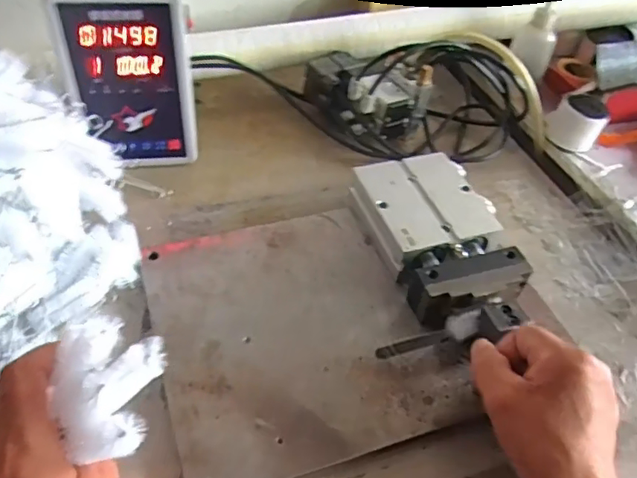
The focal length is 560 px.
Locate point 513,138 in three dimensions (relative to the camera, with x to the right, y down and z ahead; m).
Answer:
(0.226, -0.116, 0.657)

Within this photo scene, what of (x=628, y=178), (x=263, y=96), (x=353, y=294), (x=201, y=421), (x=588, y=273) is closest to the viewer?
(x=201, y=421)

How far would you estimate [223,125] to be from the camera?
0.637m

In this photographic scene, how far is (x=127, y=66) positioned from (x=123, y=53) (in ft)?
0.046

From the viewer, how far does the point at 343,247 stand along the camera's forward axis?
1.649 ft

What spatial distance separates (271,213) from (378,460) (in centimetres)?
25.5

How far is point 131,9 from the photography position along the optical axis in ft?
1.524

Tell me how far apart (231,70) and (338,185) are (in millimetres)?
196

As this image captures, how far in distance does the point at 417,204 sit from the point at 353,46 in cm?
26.4

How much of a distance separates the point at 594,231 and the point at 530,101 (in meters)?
0.147

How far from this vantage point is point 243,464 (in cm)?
36.6

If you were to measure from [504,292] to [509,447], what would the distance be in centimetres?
13.0

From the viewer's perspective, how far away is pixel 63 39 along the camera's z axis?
466 mm

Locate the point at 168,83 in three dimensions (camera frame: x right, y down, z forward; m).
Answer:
(-0.136, -0.140, 0.510)

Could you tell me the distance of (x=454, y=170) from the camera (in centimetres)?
53.5

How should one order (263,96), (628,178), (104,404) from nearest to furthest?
1. (104,404)
2. (628,178)
3. (263,96)

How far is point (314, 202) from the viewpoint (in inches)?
22.20

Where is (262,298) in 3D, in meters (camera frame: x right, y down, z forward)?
(-0.046, 0.049, 0.463)

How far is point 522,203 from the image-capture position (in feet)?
1.939

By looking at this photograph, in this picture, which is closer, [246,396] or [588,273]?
[246,396]

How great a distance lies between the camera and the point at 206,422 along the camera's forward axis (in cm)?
38.4

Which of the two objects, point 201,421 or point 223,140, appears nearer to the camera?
point 201,421
